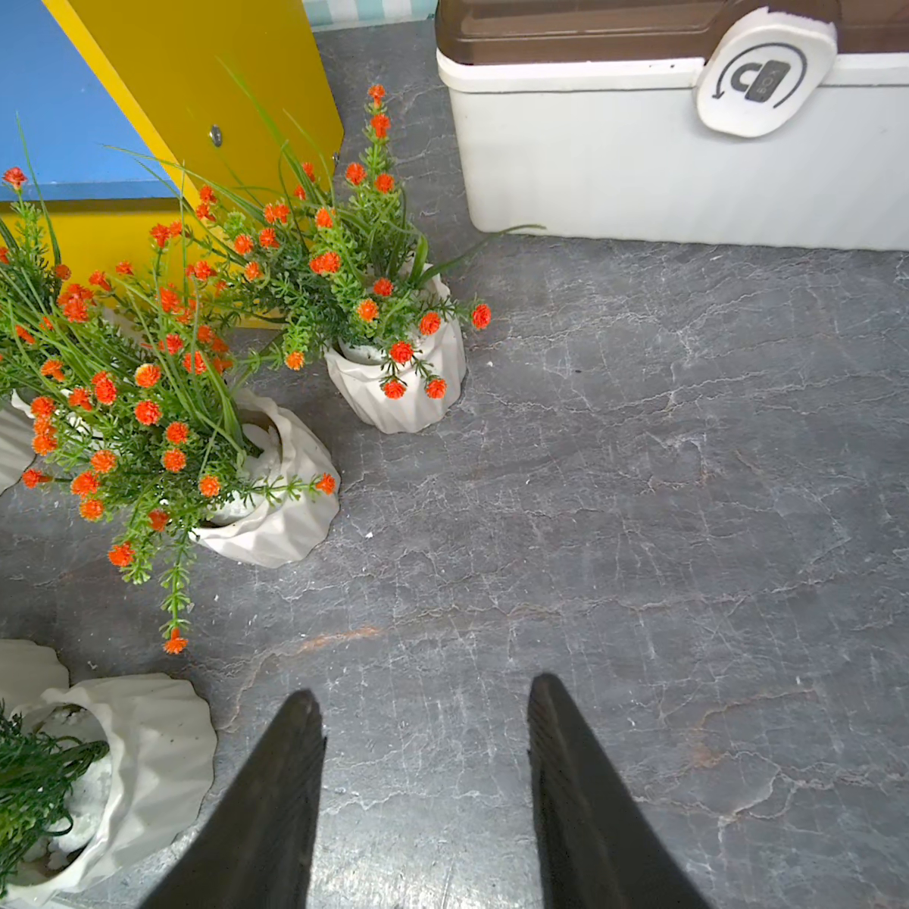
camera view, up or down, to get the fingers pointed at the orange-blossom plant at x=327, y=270 Up
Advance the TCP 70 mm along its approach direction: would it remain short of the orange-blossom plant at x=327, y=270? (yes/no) Yes
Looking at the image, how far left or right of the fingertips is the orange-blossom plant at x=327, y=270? 38 mm left
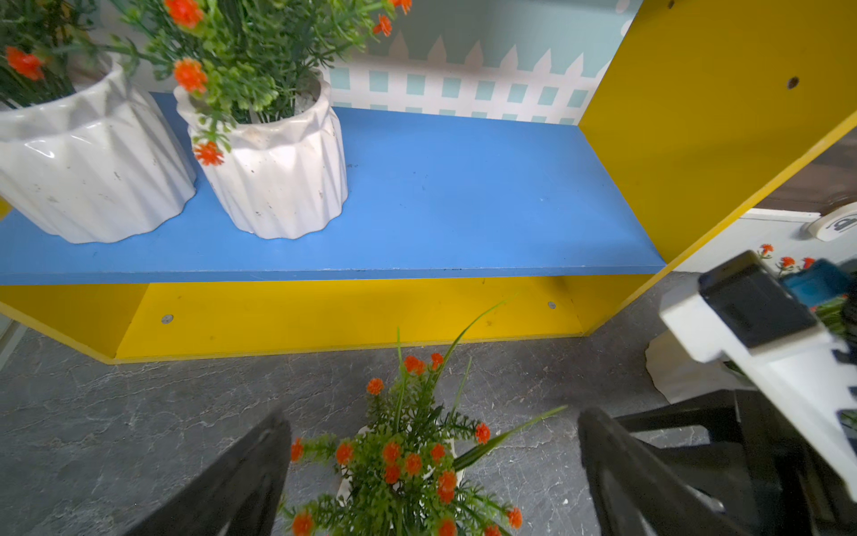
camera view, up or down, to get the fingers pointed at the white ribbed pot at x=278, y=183 Up
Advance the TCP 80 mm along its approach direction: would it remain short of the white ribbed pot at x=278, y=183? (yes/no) Yes
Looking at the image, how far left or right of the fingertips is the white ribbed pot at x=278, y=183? 93 mm left
